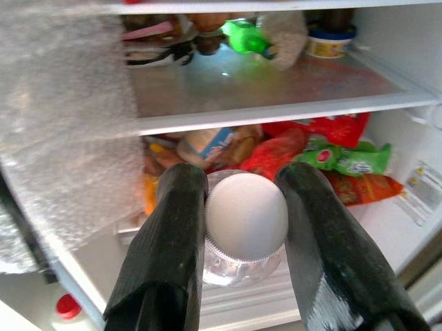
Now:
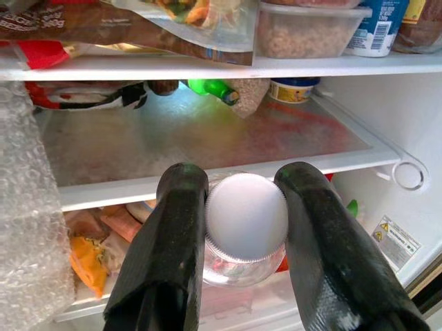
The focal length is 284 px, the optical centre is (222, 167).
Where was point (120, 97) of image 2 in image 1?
[171, 54]
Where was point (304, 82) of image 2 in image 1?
[341, 36]
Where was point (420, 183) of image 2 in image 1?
out of view
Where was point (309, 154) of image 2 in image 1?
[344, 97]
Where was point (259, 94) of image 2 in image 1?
[296, 48]
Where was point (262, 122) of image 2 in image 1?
[299, 73]
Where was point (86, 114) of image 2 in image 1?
[143, 70]
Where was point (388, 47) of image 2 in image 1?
out of view
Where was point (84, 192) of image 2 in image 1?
[149, 121]
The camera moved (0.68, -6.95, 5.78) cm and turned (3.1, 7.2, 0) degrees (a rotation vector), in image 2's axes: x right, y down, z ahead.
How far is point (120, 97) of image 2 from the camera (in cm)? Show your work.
Same point in image 1: (171, 54)
Lens distortion: small
With the camera's turn undone = (171, 54) rotated by (-3.1, -7.2, 0) degrees = (135, 68)
Shift in y = 68 - 97 = -29 px
Pixels from centre = 68 - 167 = -99 px
Depth = (focal length · move down - pixels from centre · move ahead) / shift = (284 · (-6.95) - (-99) · 5.78) / (-29) = (-1973.8 - (-572.22)) / (-29) = -1401.58 / (-29) = 48.3 cm
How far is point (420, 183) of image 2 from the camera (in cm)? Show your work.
Same point in image 1: out of view, so can't triangulate
Depth by eye ≈ 42.6 cm
